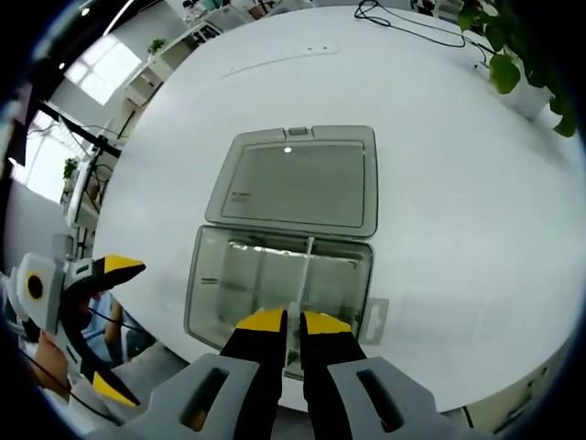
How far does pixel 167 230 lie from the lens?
0.848 ft

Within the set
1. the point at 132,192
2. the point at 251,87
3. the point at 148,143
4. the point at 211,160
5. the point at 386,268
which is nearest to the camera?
the point at 386,268

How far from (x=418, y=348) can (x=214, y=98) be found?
521 millimetres

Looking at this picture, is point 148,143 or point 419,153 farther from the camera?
point 148,143

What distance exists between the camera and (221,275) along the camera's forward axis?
207 millimetres

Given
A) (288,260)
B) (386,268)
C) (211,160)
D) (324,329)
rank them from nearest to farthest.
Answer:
(324,329)
(386,268)
(288,260)
(211,160)

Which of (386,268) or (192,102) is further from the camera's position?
(192,102)

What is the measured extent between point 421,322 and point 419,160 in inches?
6.65

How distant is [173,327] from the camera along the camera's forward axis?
21.3 centimetres

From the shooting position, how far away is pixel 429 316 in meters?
0.135

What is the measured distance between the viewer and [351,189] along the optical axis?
0.165 meters

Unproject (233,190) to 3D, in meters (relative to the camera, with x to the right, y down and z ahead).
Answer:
(-0.064, -0.037, 0.200)

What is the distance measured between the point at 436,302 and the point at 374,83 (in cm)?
30.1

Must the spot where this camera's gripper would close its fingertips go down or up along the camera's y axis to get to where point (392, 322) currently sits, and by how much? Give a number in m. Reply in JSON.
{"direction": "down", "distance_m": 0.029}

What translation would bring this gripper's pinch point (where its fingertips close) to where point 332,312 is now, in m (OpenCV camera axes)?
(0.032, 0.019, 0.039)

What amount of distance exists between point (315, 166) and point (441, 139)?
0.169 m

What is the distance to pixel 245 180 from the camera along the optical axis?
0.201 metres

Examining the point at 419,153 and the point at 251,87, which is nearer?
the point at 419,153

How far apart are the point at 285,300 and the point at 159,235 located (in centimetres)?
23.3

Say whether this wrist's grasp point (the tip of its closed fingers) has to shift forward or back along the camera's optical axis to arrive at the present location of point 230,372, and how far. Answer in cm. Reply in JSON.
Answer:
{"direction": "back", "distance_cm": 7.7}

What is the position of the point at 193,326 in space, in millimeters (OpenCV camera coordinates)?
(-101, 104, 158)

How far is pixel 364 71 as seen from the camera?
232 millimetres

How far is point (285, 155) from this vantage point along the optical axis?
0.650 ft

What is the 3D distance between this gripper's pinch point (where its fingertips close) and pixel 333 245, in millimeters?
59

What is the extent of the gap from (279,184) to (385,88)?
0.732 ft

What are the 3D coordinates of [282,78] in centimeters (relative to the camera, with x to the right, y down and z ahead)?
(-2.0, -26.4, 27.7)

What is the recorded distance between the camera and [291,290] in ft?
0.594
